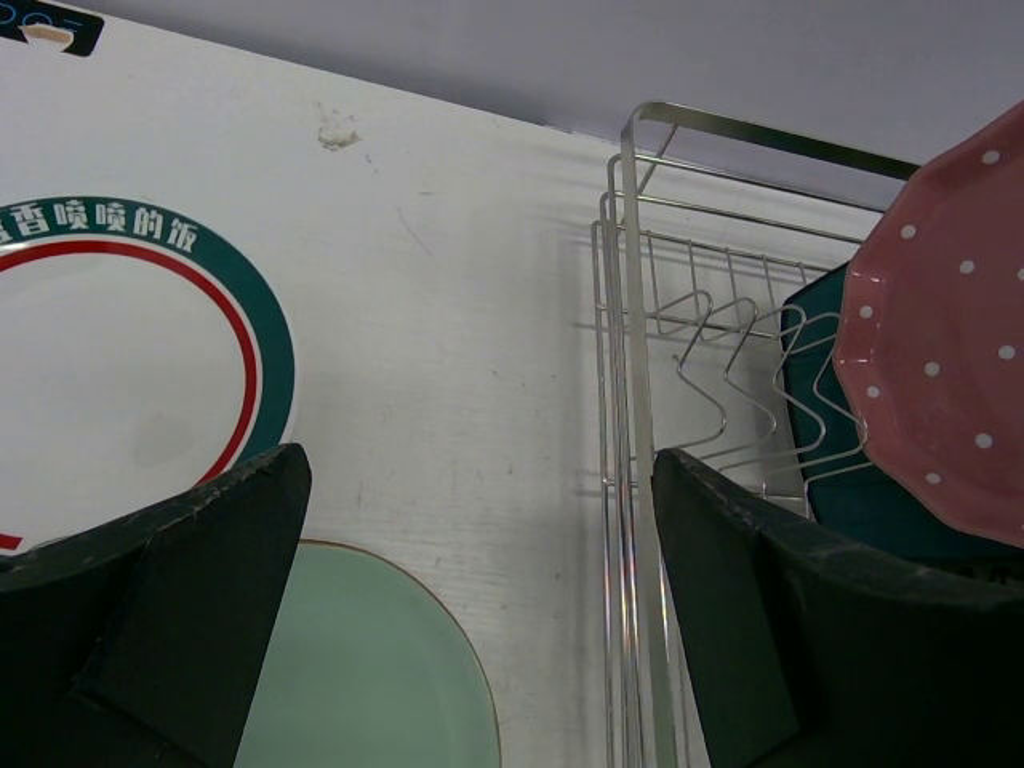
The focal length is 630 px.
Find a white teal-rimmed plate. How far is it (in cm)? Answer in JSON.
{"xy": [148, 380], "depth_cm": 31.5}
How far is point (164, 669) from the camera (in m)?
0.089
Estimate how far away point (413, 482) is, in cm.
34.2
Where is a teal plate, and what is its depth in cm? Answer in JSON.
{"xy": [372, 680], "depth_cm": 29.4}
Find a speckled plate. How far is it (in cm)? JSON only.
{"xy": [930, 344], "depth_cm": 30.5}
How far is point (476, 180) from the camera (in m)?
0.425
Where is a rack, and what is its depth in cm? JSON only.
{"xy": [712, 247], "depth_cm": 44.9}
